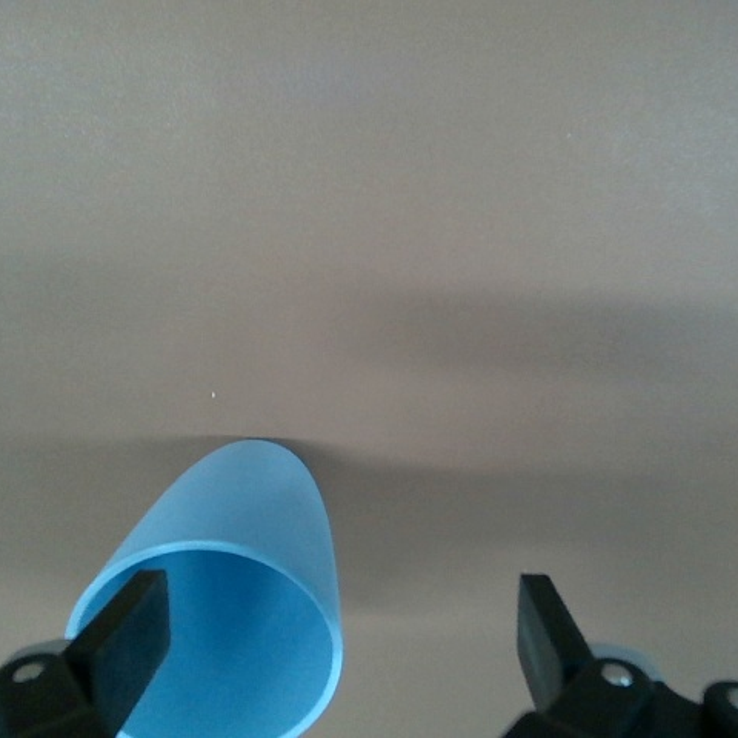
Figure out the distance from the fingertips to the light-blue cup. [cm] 3.6 cm
